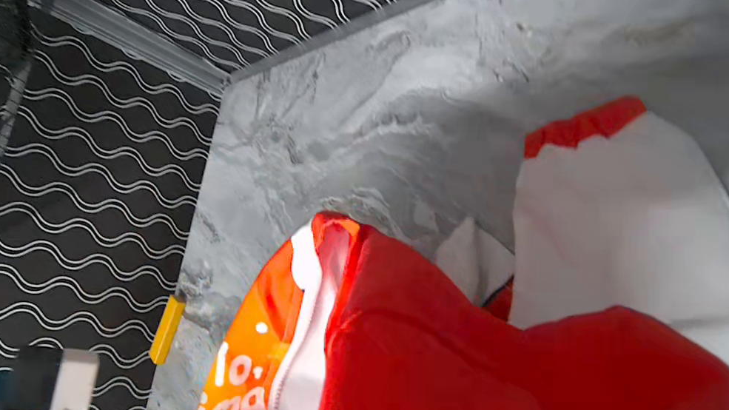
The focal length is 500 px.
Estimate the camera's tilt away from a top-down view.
47 deg
